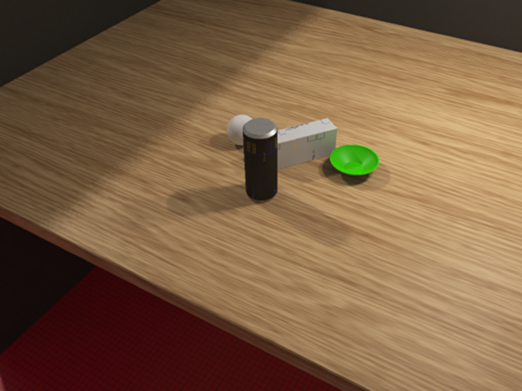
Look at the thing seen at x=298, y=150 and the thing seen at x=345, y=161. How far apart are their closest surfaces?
0.4 inches
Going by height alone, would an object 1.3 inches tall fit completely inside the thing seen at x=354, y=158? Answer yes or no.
No
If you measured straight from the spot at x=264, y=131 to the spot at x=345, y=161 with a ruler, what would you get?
8.3 inches
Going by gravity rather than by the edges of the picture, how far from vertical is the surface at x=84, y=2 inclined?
0 deg
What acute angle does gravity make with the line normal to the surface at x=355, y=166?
2 deg
